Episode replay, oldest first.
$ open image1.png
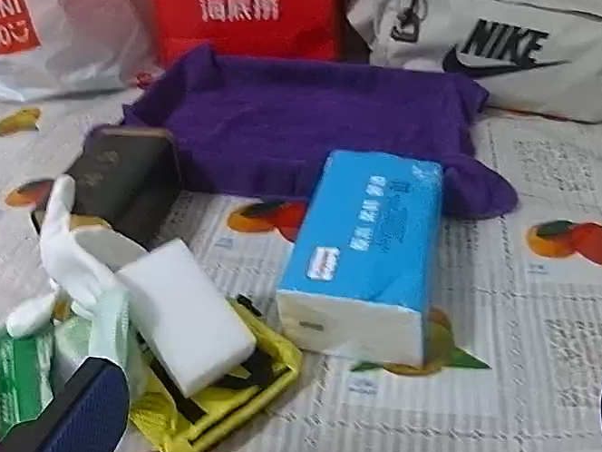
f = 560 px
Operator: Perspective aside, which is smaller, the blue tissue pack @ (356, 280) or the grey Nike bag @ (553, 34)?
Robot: The blue tissue pack
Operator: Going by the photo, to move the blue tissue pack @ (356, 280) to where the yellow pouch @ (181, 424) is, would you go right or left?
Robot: Left
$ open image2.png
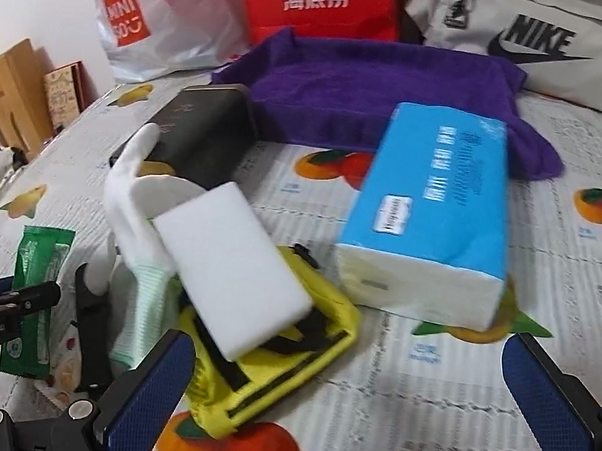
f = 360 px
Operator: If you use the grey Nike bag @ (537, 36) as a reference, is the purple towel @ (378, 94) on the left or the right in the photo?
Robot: Left
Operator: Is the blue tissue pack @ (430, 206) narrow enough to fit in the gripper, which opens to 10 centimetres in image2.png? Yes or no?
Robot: Yes
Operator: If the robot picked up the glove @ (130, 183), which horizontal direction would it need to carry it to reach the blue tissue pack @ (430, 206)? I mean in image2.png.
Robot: Right
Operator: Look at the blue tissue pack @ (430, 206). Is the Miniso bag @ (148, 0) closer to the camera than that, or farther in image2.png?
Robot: Farther
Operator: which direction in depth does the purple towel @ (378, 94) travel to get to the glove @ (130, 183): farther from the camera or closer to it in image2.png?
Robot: Closer
